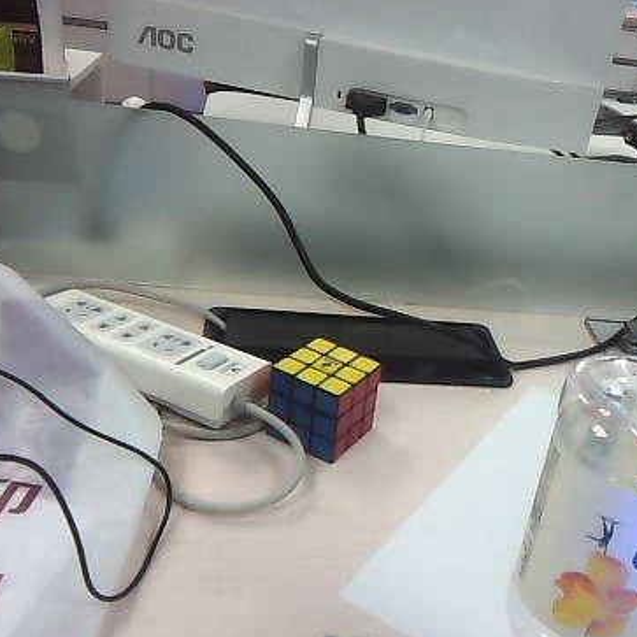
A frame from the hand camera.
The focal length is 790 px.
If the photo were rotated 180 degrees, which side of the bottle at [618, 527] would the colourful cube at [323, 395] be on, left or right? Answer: right
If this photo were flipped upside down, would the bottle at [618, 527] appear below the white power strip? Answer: no
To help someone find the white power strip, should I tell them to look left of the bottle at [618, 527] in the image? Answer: yes
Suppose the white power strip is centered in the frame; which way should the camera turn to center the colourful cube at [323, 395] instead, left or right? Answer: right
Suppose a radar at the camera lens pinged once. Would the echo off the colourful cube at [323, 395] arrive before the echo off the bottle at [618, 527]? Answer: no
